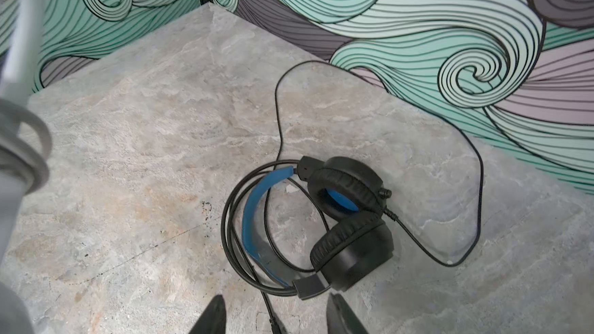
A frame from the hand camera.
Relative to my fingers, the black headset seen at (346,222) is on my right.
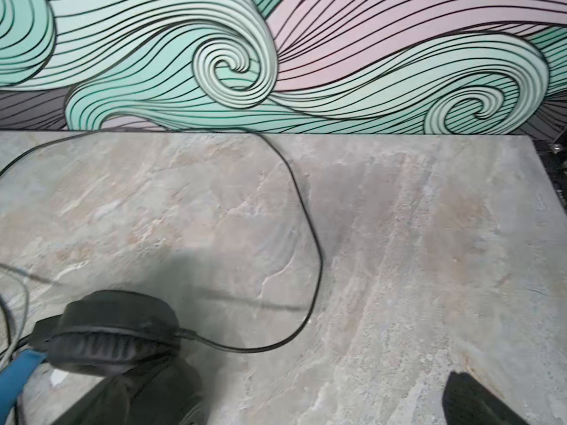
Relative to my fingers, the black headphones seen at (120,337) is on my left.
